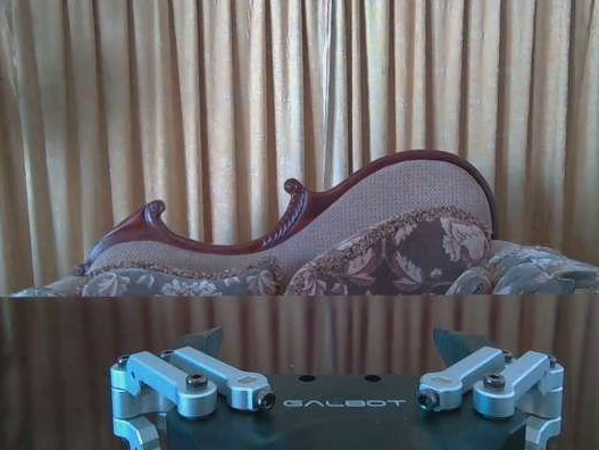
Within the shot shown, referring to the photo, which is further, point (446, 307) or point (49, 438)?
point (446, 307)

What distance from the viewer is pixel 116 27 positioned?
226.8cm

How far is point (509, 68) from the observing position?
2.243m

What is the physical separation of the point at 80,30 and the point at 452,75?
1906 millimetres

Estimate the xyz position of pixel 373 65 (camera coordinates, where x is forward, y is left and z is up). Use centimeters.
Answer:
(225.9, -37.6, 81.1)

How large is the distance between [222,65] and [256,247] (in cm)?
103.4

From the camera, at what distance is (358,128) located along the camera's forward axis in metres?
2.289

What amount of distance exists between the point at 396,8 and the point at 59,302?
2197 millimetres

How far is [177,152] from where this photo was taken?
7.653 ft

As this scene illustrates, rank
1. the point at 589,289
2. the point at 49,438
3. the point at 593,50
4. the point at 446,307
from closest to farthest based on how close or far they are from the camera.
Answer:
the point at 49,438, the point at 446,307, the point at 589,289, the point at 593,50

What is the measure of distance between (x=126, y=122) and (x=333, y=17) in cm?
117.9

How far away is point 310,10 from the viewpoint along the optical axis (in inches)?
87.50

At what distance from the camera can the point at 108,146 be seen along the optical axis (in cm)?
234.5

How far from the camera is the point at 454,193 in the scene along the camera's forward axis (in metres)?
1.682

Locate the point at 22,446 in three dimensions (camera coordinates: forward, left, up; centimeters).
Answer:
(27.4, 17.2, -13.7)

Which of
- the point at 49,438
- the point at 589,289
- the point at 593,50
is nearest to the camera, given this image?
the point at 49,438

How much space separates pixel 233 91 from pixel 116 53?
0.629 metres

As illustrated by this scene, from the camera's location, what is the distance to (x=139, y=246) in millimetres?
1757

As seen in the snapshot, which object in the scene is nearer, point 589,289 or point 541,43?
point 589,289

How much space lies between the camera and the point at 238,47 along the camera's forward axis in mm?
2261

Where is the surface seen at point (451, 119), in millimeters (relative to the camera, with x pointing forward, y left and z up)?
(2275, -784, 541)

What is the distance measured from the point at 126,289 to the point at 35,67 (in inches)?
59.33

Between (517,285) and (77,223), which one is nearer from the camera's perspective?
(517,285)
